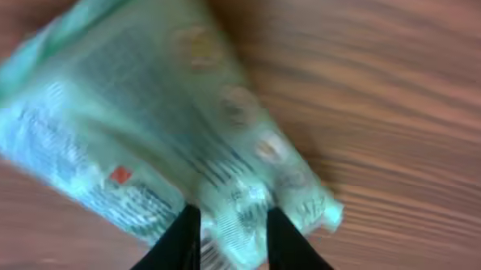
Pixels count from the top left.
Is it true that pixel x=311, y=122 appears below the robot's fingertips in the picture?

no

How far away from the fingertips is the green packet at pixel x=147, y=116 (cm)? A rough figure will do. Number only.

5

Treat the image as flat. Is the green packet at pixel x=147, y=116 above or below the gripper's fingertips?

above

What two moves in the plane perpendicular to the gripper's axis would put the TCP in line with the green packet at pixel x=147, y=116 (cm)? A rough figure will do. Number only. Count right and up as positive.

(-3, 4)

